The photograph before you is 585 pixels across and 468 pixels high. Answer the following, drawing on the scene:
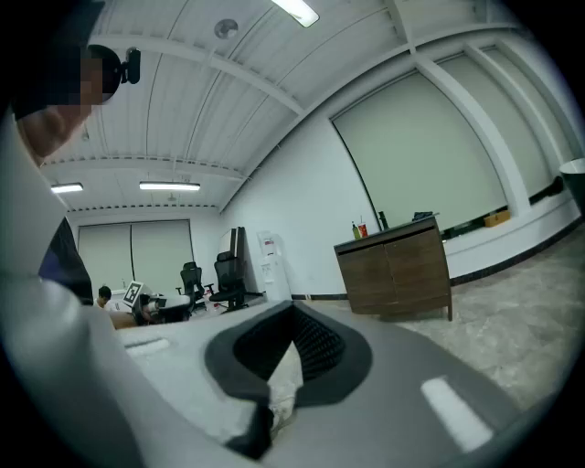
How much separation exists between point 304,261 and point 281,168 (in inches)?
78.19

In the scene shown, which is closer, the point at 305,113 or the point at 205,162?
the point at 305,113

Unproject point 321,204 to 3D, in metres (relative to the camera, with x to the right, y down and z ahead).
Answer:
(0.452, -0.437, 2.146)

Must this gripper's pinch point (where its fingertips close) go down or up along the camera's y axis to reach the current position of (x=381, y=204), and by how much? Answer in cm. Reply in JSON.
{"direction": "up", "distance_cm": 43.5}

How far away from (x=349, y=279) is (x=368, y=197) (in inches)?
48.78

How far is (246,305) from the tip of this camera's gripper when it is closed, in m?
2.709

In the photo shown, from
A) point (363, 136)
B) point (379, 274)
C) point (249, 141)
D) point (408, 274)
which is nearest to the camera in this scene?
point (408, 274)

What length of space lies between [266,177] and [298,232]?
5.350ft

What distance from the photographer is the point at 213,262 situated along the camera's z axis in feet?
12.825

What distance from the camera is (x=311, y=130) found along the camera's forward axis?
230.6cm

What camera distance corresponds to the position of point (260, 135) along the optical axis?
2431 mm

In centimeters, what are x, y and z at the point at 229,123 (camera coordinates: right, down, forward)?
(-114.0, -194.8, 197.6)

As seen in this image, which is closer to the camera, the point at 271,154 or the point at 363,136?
the point at 363,136

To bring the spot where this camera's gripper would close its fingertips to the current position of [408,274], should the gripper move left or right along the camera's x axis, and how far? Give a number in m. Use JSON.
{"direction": "right", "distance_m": 0.916}

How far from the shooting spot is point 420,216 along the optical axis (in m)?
0.869

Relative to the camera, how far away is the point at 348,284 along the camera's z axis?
1.193m

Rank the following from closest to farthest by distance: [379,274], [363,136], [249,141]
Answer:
[379,274]
[363,136]
[249,141]

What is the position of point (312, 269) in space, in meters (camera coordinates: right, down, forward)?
(0.313, 0.617, 2.191)

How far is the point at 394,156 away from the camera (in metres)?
1.570

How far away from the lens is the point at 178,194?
3.214 meters

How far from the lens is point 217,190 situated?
3736 millimetres

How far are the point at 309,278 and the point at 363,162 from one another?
6.780 feet

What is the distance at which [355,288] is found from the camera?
1153 millimetres

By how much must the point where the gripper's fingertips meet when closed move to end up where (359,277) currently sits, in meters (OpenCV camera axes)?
(0.606, 0.360, 1.025)

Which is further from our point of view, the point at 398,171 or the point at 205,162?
the point at 205,162

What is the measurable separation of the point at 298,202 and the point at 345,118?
73.02 inches

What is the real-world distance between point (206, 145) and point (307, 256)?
2.927m
